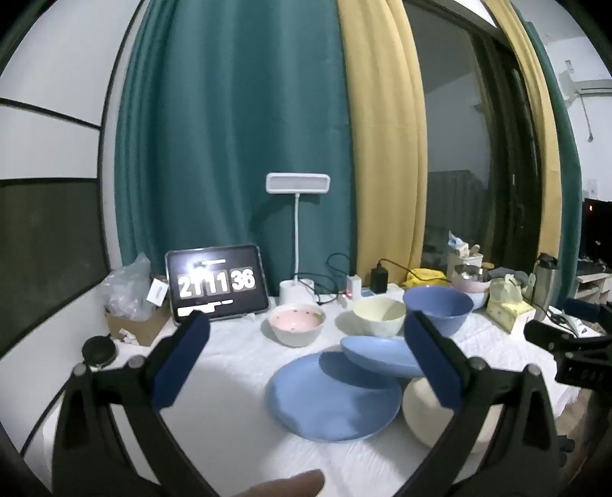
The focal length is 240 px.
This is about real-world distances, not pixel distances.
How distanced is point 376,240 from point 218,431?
581 millimetres

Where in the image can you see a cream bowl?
[379,315]

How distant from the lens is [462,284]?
1.576 feet

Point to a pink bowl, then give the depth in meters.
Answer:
(296,323), 0.504 meters

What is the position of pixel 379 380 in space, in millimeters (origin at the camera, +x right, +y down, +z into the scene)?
(119, 212, 313)

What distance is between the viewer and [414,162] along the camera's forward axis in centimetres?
55.9

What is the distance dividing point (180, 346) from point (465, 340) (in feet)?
1.748

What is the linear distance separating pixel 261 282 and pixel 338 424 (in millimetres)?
403

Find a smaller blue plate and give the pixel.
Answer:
(379, 356)

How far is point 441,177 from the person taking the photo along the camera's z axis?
109.9 centimetres

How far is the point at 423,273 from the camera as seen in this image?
0.640 metres

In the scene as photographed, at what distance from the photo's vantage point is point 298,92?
1.721 ft

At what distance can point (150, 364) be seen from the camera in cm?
6.2

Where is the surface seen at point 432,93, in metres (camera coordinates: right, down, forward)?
(0.734, -0.872, 0.981)

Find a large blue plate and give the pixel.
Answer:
(329,401)

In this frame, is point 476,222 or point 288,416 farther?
point 476,222

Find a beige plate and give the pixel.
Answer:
[419,413]

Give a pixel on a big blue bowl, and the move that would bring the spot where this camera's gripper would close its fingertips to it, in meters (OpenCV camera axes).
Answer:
[438, 308], offset (0.322, 0.113, 0.351)

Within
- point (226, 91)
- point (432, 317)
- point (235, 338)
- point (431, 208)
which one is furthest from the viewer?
point (431, 208)

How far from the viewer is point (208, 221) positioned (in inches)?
22.62

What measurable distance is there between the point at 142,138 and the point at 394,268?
834 mm

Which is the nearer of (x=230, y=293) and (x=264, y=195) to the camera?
(x=230, y=293)

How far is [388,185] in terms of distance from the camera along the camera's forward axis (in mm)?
583
